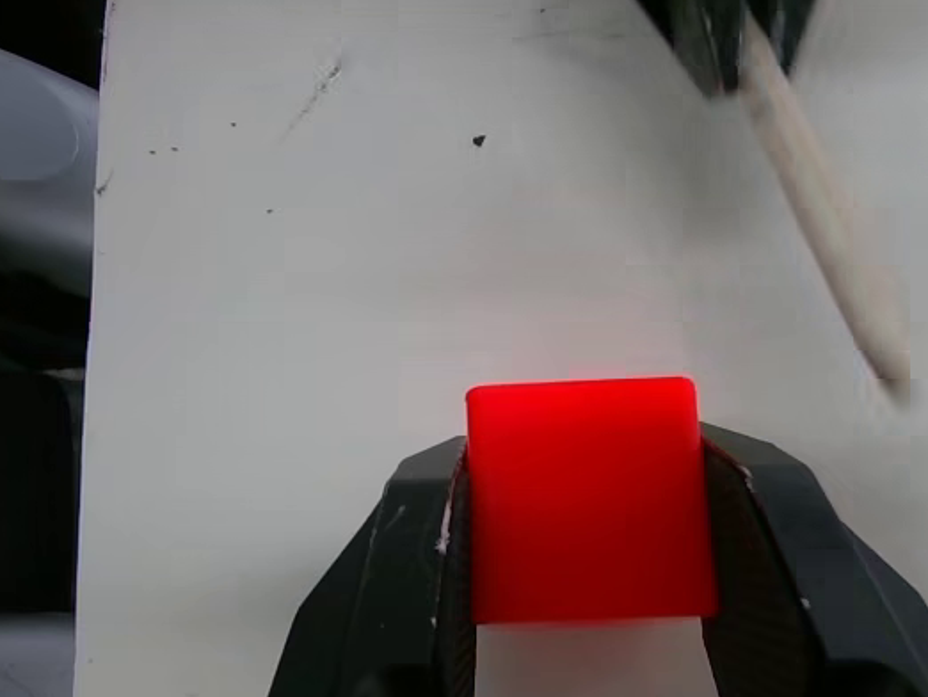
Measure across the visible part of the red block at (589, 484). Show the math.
Physical size ≈ 2.8 cm
Endpoints: (585, 383), (595, 621)
Size in the image = √((595 − 585)² + (621 − 383)²) = 238 px
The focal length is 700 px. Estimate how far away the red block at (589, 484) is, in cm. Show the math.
Depth = focal length × physical size / size in the image = 700 × 2.8 / 238 = 8.2 cm
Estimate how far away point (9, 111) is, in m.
0.28
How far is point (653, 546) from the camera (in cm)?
8.2
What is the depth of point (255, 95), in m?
0.13
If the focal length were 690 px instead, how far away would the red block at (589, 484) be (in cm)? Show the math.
Depth = focal length × physical size / size in the image = 690 × 2.8 / 238 = 8.1 cm
